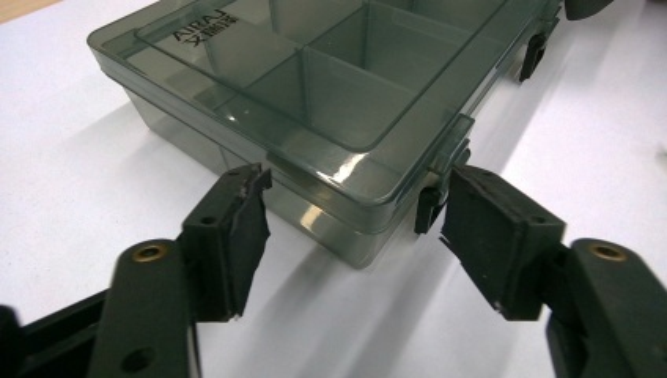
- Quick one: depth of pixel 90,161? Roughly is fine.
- I'd estimate 15 cm.
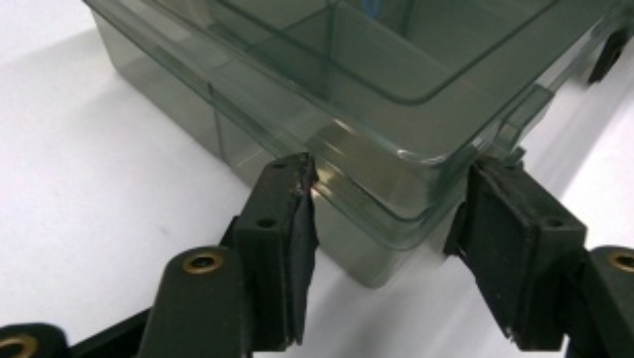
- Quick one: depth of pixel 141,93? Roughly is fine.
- I'd estimate 17 cm.
